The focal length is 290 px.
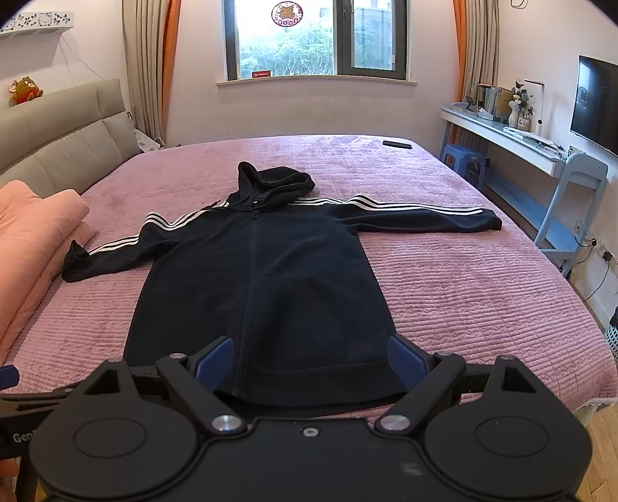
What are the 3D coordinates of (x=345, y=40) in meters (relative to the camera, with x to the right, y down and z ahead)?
(0.273, -1.874, 1.778)

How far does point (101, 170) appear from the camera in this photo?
1.223 metres

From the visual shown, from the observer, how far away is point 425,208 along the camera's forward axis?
787mm

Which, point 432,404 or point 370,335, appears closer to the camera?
point 432,404

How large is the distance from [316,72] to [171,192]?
5.732 feet

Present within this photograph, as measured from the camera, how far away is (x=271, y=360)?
0.397m

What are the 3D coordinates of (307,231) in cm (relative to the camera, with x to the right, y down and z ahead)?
(-1.1, -9.1, 69.9)

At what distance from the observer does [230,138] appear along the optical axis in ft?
7.042

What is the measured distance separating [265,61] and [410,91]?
4.008 ft

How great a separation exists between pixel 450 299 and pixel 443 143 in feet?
7.297

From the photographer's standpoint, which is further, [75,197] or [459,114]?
[459,114]

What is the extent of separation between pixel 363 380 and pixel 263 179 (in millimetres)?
788

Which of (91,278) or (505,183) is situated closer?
(91,278)

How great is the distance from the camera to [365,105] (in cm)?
203.8

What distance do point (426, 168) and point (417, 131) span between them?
1.305 m

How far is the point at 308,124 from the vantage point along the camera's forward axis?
2.120 meters

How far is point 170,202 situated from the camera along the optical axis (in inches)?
35.66

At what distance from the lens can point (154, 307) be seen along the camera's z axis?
0.490m

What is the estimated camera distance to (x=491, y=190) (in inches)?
79.26

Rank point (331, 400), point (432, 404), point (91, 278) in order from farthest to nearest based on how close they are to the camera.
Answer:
1. point (91, 278)
2. point (331, 400)
3. point (432, 404)

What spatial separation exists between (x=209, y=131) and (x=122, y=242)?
1.805 metres

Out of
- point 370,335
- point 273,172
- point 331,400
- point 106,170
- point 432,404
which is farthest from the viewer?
point 106,170

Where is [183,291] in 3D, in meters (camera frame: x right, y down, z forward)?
(-0.255, 0.045, 0.524)
